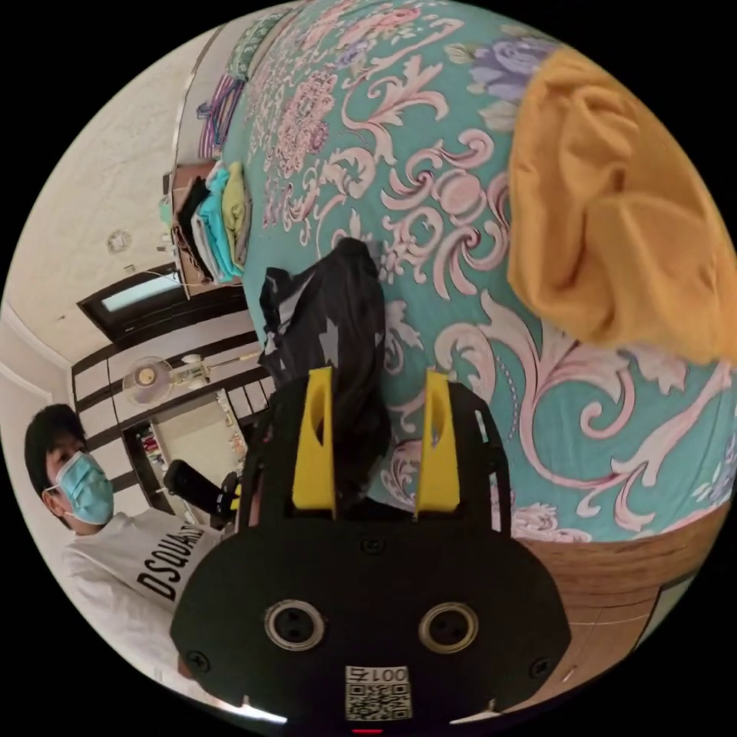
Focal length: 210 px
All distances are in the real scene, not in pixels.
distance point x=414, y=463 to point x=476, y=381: 5.3 in
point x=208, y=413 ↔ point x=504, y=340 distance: 136.5 in
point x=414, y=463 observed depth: 9.6 in
